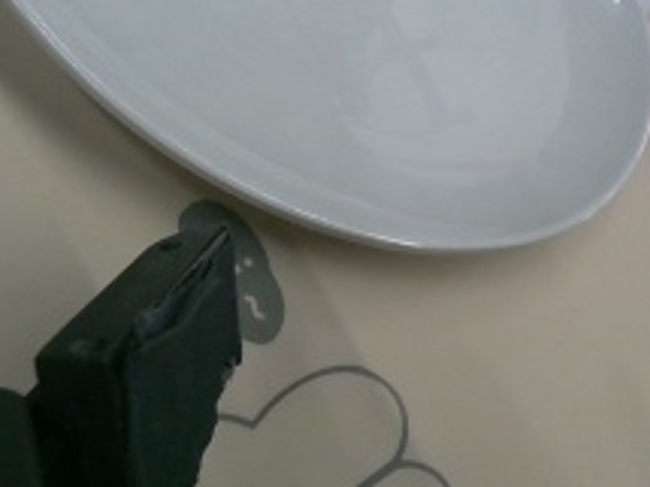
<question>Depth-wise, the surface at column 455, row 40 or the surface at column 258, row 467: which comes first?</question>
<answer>The surface at column 258, row 467.</answer>
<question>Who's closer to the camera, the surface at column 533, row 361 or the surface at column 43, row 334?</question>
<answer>The surface at column 43, row 334.</answer>
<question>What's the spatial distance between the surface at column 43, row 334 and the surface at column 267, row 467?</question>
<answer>4.7 cm.</answer>
